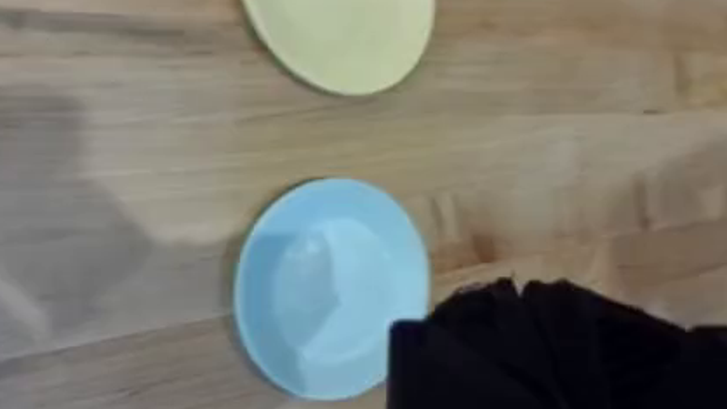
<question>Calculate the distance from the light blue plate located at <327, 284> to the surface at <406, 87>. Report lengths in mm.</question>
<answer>120 mm</answer>
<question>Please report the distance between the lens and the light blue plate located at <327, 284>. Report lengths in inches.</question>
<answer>13 in</answer>
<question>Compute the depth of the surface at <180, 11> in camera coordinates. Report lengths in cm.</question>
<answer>29 cm</answer>
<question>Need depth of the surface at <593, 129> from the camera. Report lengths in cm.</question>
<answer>45 cm</answer>
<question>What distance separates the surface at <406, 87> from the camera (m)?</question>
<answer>0.36 m</answer>
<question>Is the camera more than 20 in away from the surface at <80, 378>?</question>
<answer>no</answer>
